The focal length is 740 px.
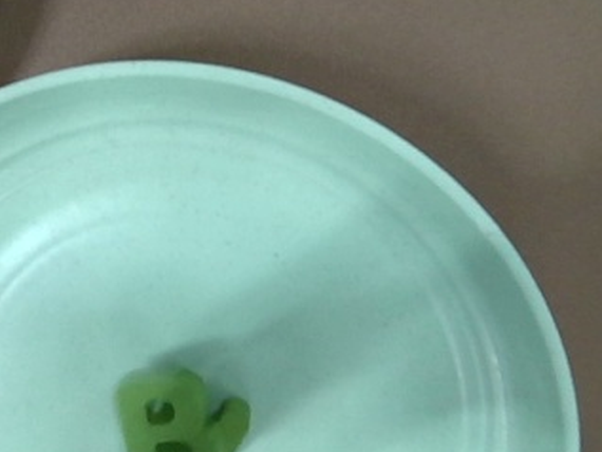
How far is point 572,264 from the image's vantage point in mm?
196

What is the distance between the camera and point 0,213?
185 mm

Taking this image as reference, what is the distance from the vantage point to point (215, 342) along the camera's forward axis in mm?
197

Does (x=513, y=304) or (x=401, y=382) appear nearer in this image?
(x=513, y=304)

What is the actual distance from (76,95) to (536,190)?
11.4cm

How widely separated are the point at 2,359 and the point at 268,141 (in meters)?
0.10

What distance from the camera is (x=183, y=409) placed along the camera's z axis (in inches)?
7.14

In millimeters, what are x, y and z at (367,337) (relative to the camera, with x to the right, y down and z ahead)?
(17, 29, 195)

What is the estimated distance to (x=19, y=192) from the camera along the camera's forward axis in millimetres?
183

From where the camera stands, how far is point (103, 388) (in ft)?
0.66

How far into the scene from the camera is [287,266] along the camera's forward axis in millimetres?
191

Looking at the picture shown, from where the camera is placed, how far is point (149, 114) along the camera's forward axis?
175 mm

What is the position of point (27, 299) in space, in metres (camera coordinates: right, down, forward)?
(-0.075, 0.020, 0.193)

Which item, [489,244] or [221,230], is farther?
[221,230]

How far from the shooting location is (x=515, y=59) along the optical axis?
0.607 feet

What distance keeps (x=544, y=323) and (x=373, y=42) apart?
7.6 cm

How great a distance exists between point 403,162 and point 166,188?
0.197 ft

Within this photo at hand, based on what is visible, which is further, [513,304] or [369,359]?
[369,359]

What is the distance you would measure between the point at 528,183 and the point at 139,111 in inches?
3.81

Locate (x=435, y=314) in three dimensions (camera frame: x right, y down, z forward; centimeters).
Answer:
(3.3, 2.2, 18.9)

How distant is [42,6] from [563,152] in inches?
5.24
